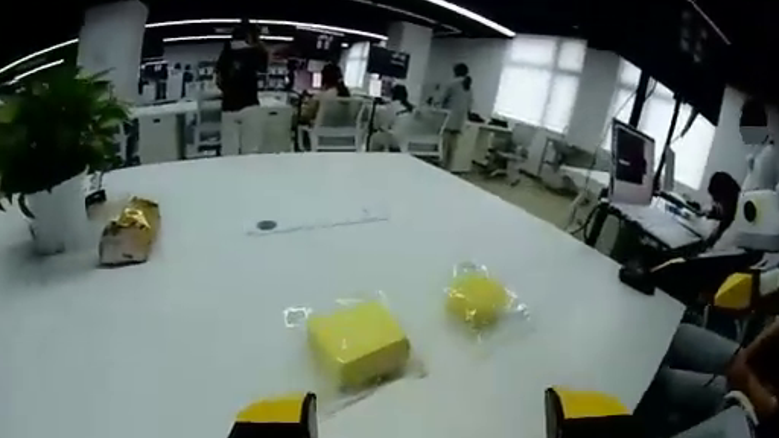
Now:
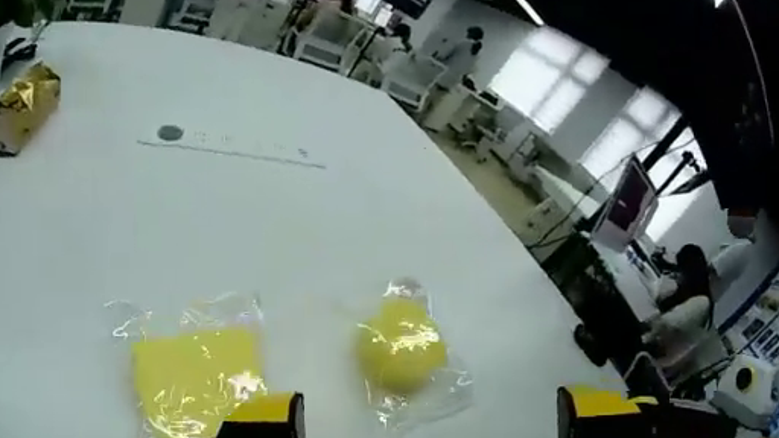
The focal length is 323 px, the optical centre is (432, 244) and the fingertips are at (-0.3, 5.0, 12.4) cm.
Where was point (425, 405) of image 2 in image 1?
[502, 333]
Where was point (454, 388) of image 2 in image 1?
[520, 320]
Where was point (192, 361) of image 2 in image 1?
[350, 322]
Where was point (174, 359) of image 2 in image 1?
[338, 324]
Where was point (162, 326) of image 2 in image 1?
[321, 311]
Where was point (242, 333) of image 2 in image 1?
[377, 302]
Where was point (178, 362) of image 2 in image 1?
[342, 325]
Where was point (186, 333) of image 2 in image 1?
[338, 310]
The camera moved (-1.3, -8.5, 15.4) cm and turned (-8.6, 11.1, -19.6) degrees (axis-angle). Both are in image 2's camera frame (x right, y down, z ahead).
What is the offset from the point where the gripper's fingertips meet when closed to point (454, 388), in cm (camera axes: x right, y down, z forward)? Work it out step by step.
Same point in image 1: (520, 320)
Lens distortion: small
With the camera's turn undone = (520, 320) rotated by (8.6, -11.1, 19.6) degrees = (434, 283)
Disparity in y = 283 − 388 = -105 px
Pixels from centre = 283 − 244 = 39 px
Depth = (focal length × move down − pixels from centre × move ahead) ÷ disparity = (323 × (-8.5) − 39 × 15.4) ÷ (-105) = (-2745.5 − 600.6) ÷ (-105) = -3346.1 ÷ (-105) = 31.9 cm
Right of the camera ≈ 2.3 cm
Down from the camera ≈ 15.3 cm
From the fingertips = (right, down, depth) − fingertips = (2.3, 15.3, 31.9) − (-0.3, 5.0, 12.4) = (2.6, 10.3, 19.5) cm
If I closed now, would that point be between the fingertips? no
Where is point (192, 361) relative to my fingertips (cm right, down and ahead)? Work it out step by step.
Same point in image 1: (350, 322)
Lens distortion: too large to triangulate
Depth ≈ 14.5 cm
Right of the camera ≈ -14.4 cm
Down from the camera ≈ 7.0 cm
From the fingertips = (right, down, depth) − fingertips = (-14.4, 7.0, 14.5) − (-0.3, 5.0, 12.4) = (-14.1, 2.0, 2.1) cm
If I closed now, would that point be between the fingertips? no
